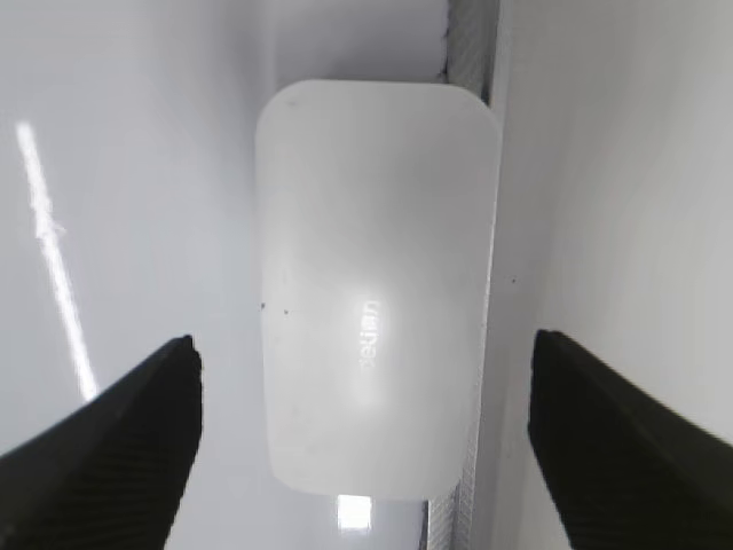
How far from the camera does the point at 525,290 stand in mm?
193

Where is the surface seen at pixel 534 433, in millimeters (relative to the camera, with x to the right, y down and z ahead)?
(35, 38, 118)

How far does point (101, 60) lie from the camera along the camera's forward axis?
16.5cm

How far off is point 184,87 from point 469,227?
0.09 m

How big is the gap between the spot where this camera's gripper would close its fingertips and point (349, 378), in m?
0.04

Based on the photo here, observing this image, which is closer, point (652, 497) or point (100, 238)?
point (652, 497)

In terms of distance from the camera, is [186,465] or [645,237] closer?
[186,465]

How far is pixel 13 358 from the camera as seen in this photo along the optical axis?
0.21 meters

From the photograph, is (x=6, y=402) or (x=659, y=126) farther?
(x=6, y=402)

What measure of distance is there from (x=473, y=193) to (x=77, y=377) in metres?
0.16

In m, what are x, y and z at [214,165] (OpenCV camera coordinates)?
(-0.048, -0.028, 0.175)

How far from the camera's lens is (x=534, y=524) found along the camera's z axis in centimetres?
23.5

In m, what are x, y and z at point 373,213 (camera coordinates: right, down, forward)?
(0.001, -0.011, 0.149)

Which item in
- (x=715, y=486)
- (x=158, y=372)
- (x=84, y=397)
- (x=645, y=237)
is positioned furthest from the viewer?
(x=84, y=397)

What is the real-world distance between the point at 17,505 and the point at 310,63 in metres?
0.13

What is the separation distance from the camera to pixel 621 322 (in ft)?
0.65

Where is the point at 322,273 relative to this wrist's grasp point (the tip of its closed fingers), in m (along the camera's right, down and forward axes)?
(-0.012, -0.020, 0.033)

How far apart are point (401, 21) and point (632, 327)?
5.07 inches

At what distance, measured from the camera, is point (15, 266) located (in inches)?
7.64

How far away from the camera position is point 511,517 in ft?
0.77

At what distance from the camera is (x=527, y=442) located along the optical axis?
219 millimetres

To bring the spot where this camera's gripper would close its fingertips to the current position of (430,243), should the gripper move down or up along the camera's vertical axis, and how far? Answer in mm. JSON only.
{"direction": "up", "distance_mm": 28}

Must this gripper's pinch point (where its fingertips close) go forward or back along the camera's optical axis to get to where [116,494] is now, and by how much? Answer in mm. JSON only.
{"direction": "back", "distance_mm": 39}

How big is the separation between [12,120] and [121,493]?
138 mm

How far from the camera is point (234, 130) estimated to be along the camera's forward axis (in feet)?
0.56

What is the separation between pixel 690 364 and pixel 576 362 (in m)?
0.13

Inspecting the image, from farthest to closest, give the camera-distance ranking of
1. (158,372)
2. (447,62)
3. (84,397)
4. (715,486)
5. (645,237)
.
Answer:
(84,397) > (645,237) > (447,62) > (158,372) > (715,486)
